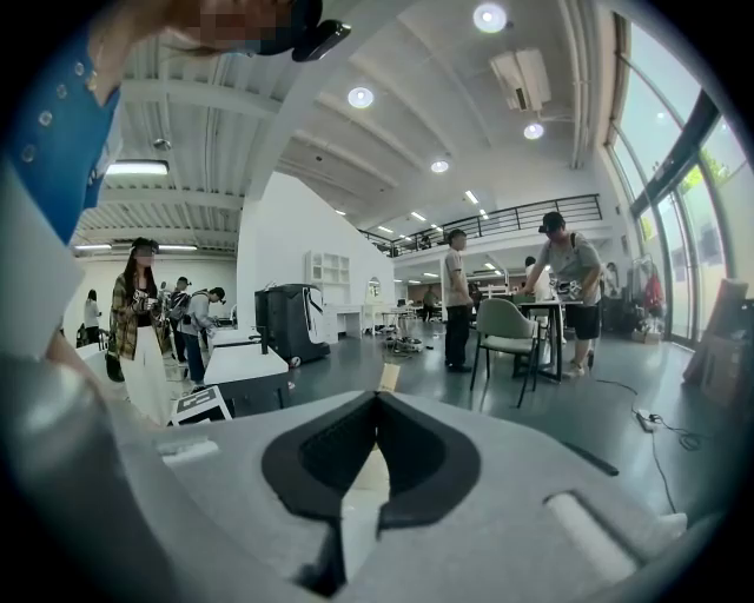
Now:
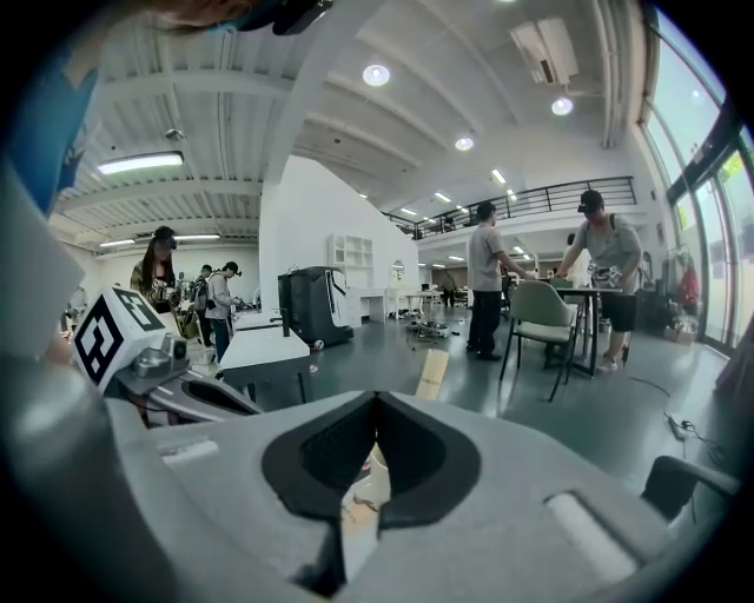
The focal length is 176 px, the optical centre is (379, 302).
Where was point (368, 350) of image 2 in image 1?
[344, 365]
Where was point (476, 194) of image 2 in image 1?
[450, 214]
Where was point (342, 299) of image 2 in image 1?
[318, 316]
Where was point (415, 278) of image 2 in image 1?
[391, 294]
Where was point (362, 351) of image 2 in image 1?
[339, 367]
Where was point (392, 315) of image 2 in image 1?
[369, 330]
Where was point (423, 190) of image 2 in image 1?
[400, 209]
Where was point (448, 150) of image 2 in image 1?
[424, 171]
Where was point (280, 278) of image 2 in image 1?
[257, 294]
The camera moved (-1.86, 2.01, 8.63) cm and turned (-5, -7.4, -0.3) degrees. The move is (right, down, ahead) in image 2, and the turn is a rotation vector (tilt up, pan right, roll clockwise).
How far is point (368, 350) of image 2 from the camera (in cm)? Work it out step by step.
In image 1: (344, 365)
Lens distortion: small
With the camera's turn undone = (344, 365) rotated by (5, 7.4, 0.3) degrees = (368, 347)
Disparity in y = 347 - 350 = -3 px, too small to triangulate
Estimated depth: about 214.1 cm
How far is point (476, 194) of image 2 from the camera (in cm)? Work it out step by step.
In image 1: (450, 214)
Lens distortion: too large to triangulate
Estimated depth: about 696.5 cm
